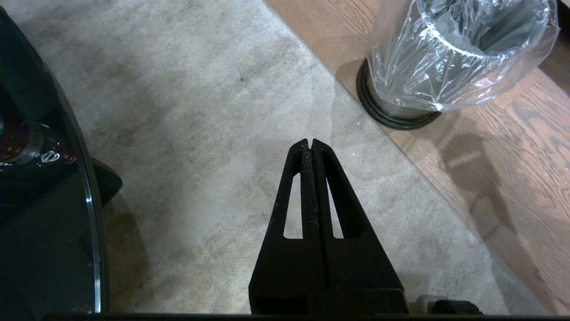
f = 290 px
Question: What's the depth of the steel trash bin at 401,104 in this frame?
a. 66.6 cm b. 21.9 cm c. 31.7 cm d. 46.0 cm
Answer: d.

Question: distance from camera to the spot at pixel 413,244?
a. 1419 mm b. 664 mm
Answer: b.

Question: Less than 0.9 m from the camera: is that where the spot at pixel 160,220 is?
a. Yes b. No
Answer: a.

